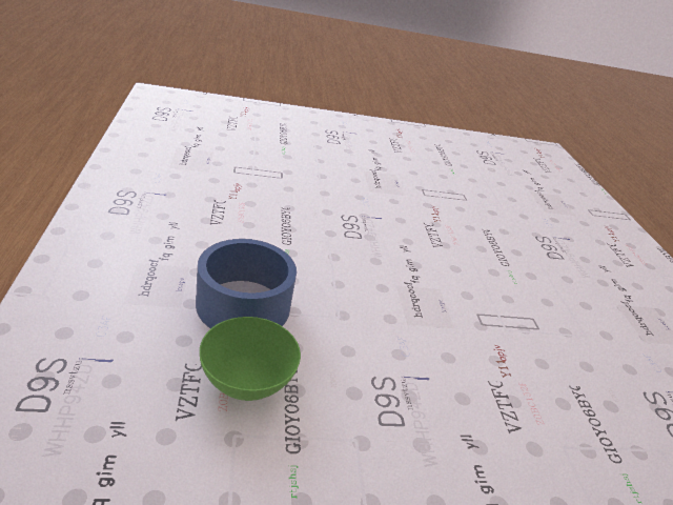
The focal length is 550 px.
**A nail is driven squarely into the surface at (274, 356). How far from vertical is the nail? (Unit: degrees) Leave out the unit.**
53

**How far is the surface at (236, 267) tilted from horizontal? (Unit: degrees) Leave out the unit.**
90

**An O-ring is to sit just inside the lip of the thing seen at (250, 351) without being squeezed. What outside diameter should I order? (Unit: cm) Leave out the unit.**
8

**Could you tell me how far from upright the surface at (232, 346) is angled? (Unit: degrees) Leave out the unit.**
36

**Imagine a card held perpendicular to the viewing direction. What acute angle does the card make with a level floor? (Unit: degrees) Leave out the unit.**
56

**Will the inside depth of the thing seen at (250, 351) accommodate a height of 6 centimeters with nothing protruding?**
No.

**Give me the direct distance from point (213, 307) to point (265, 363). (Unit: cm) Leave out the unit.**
7

